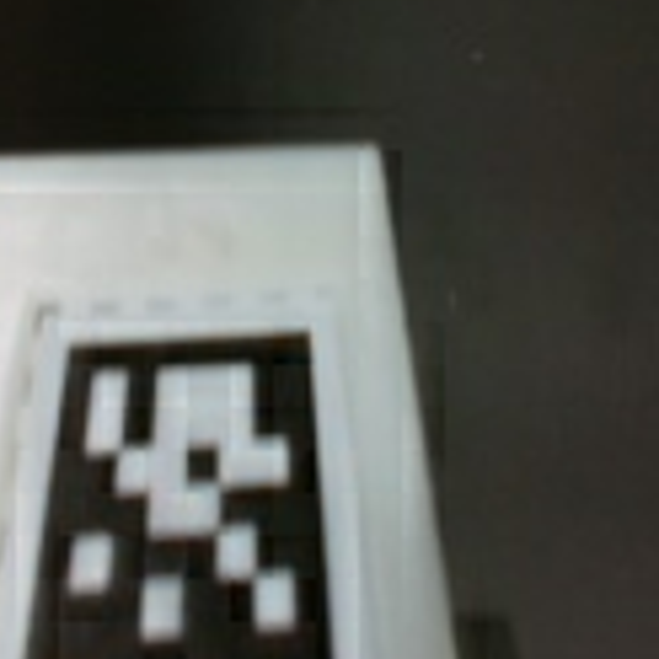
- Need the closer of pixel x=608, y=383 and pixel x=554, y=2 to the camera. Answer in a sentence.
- When pixel x=608, y=383 and pixel x=554, y=2 are compared by distance to the camera, the closer is pixel x=554, y=2.
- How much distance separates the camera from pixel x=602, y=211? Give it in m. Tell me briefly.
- Along the camera's viewing axis, pixel x=602, y=211 is 0.154 metres out.
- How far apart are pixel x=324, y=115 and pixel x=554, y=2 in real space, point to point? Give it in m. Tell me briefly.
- Between pixel x=324, y=115 and pixel x=554, y=2, the distance is 0.039 metres.
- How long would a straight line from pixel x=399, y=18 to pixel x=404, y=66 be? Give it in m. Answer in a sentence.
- Measured in 3D, the distance from pixel x=399, y=18 to pixel x=404, y=66 is 0.005 metres.
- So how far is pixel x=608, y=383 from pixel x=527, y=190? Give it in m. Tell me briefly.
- The distance separating pixel x=608, y=383 and pixel x=527, y=190 is roughly 0.031 metres.
